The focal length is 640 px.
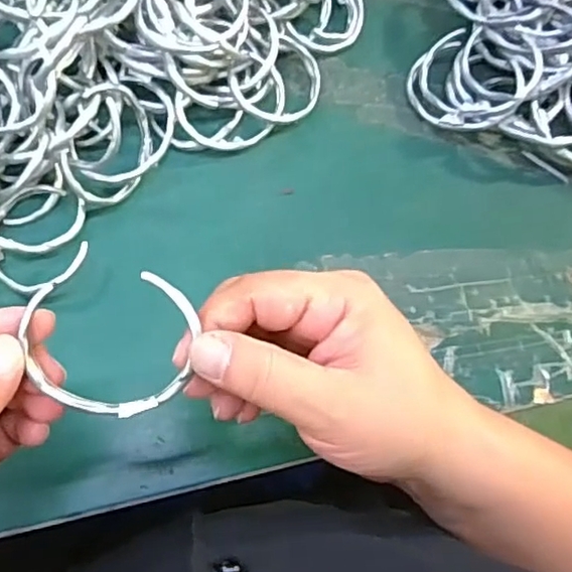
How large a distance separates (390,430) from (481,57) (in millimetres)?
291

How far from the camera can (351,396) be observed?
0.752ft

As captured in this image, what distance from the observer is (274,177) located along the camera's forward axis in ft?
1.26

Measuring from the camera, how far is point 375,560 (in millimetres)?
225

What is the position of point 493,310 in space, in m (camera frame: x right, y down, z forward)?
(0.111, 0.013, 0.374)

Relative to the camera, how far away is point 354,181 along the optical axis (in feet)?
1.28

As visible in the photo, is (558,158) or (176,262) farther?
(558,158)

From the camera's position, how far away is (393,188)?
0.39 metres

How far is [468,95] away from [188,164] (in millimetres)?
177

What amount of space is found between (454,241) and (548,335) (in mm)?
72

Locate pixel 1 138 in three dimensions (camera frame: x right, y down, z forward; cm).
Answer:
(-15.3, -8.0, 32.6)

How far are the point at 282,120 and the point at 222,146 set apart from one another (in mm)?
41

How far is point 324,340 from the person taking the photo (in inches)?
9.43

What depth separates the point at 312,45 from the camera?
0.41 meters

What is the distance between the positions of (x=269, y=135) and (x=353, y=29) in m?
0.10

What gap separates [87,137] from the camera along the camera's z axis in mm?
366

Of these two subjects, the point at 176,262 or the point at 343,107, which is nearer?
the point at 176,262

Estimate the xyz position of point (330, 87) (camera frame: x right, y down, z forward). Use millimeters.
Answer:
(25, -126, 411)

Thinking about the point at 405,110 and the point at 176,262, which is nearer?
the point at 176,262

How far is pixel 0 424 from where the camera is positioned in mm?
257

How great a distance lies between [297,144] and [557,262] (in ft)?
0.54
